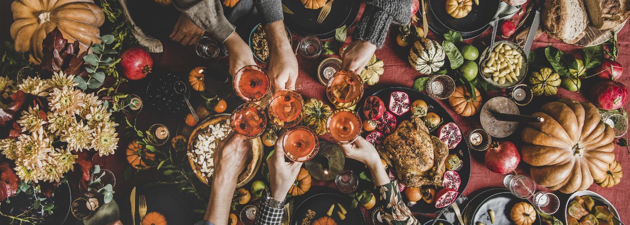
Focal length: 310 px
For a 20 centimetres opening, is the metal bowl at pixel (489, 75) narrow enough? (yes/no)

Yes.

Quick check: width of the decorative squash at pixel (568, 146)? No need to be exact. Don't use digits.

Twenty-four centimetres.

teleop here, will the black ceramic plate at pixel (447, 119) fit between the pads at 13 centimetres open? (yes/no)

No.

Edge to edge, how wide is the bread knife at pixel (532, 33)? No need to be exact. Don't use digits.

Two centimetres.

